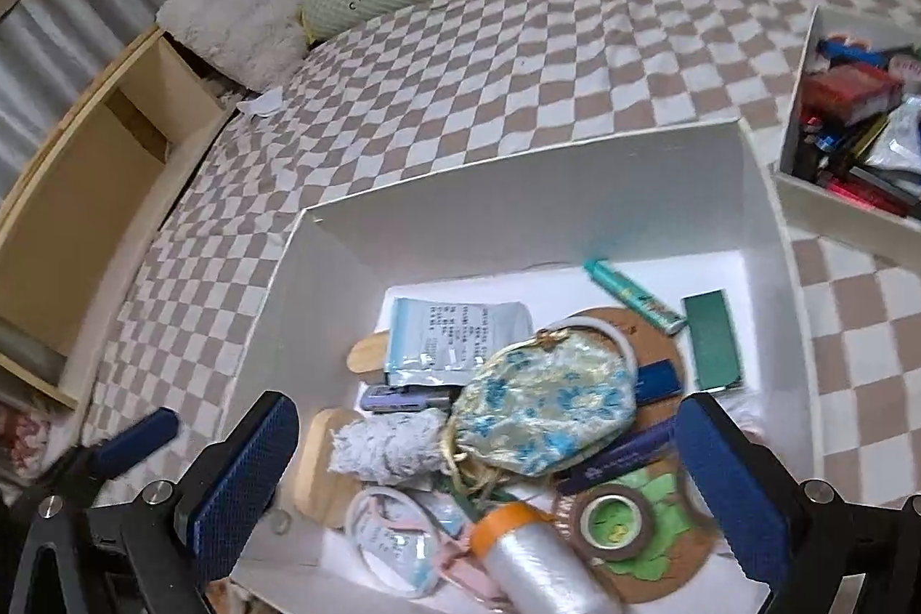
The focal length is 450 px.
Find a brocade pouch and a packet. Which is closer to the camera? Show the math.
Brocade pouch: at (547, 410), depth ≈ 21.1 cm
Packet: at (450, 338), depth ≈ 28.5 cm
Depths: 21.1 < 28.5
Closer to the camera: brocade pouch
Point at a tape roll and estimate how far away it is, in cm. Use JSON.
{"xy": [615, 516], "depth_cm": 19.2}
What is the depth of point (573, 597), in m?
0.161
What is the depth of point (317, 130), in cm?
60.3
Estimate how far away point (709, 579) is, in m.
0.169
